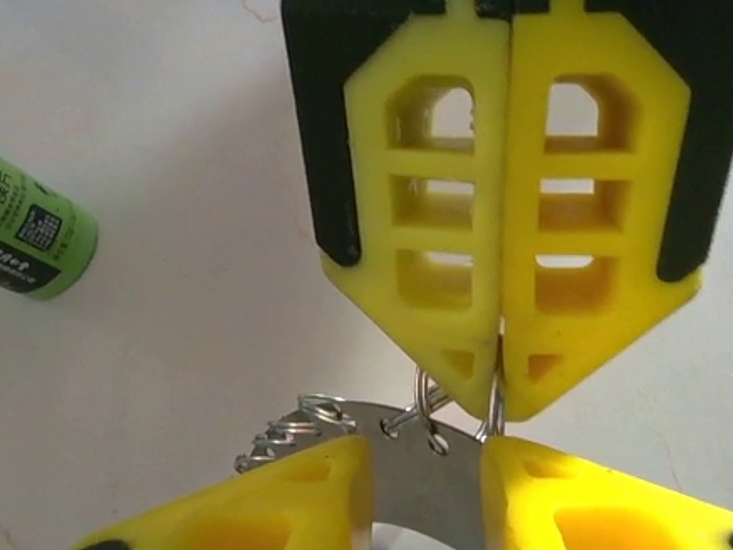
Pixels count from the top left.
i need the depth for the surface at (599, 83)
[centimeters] Around 7 centimeters.
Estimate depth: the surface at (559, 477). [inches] Around 3 inches.
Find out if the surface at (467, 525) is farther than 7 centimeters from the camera Yes.
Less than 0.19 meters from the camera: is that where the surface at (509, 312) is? Yes.
